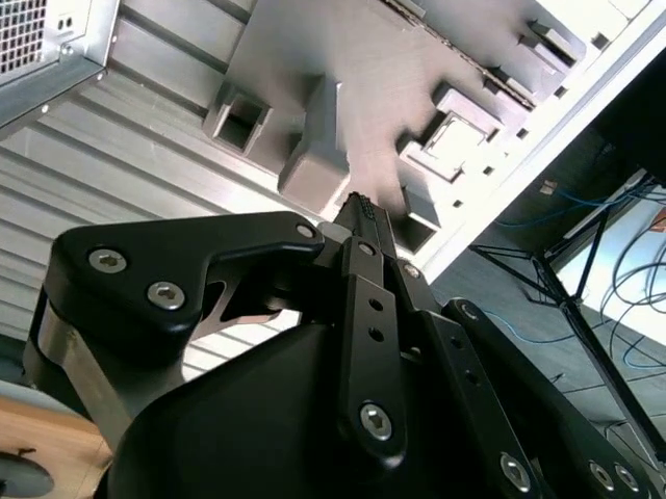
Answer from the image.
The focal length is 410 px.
The extra depth of the spot at [638, 261] over the spot at [639, 127] is 0.305 meters.
The spot at [279, 18] has a depth from the camera of 0.283 meters.
Of the spot at [438, 18] and the spot at [600, 360], the camera is farther from the spot at [600, 360].
In camera coordinates, the spot at [208, 147] has a depth of 0.346 meters.
The distance between the lens and the spot at [252, 228] is 0.106 meters.
